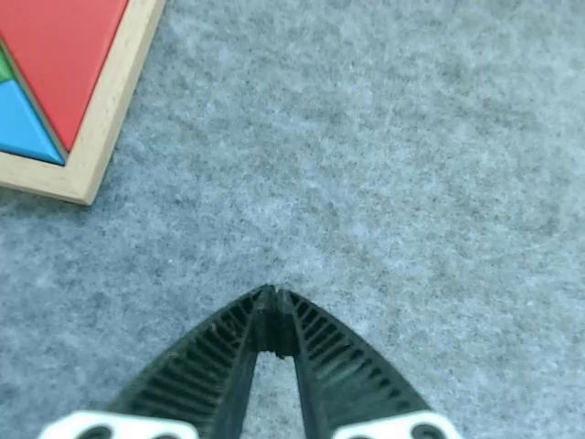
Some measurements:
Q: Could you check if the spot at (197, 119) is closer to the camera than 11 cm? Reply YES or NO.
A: NO.
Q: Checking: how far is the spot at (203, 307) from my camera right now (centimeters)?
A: 14.0 cm.
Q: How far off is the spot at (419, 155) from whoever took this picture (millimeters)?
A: 164 mm.
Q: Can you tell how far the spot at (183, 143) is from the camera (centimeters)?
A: 15.4 cm.
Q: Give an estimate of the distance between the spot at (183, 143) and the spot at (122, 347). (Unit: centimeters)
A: 7.4 cm.
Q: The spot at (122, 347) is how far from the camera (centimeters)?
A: 13.4 cm.
